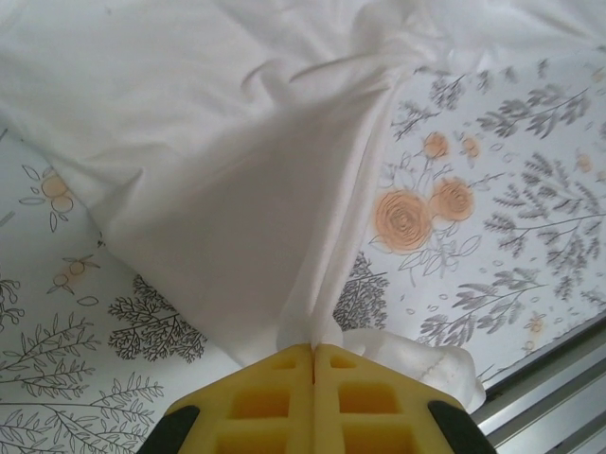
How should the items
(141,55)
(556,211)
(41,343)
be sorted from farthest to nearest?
1. (556,211)
2. (141,55)
3. (41,343)

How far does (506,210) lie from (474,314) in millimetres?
75

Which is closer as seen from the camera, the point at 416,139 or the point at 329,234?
the point at 329,234

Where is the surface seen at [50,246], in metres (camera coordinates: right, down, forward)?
(-0.127, 0.009, 0.182)

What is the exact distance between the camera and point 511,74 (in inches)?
10.61

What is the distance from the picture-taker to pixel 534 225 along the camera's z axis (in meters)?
0.255

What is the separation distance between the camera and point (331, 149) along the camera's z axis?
0.664 ft

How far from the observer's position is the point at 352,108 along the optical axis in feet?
0.720

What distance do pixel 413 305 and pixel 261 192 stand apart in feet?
0.375

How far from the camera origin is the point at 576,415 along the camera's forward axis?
241 millimetres

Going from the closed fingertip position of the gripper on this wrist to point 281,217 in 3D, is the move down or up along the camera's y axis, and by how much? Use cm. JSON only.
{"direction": "up", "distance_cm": 4.0}

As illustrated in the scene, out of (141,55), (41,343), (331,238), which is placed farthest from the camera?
(141,55)

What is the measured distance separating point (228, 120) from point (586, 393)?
291 mm

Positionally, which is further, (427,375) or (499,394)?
(499,394)

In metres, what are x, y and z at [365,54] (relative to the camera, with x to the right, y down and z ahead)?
(0.038, -0.111, 0.234)

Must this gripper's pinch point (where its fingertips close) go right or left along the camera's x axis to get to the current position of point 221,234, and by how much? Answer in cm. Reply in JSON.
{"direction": "left", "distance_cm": 4.7}

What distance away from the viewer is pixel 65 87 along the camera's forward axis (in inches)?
7.60

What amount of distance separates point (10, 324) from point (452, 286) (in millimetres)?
241

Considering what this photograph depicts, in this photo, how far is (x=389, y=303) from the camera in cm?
22.1

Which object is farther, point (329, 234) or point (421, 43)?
point (421, 43)

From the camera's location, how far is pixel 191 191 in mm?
198

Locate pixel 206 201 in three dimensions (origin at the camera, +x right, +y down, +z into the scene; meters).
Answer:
(-0.053, -0.014, 0.198)

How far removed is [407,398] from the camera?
0.213 ft

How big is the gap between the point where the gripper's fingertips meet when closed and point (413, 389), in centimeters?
3.2

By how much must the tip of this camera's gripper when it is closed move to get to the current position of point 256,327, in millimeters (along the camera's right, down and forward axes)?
(-27, 16, 91)

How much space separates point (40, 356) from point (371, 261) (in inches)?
7.02

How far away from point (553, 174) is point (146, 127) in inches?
10.83
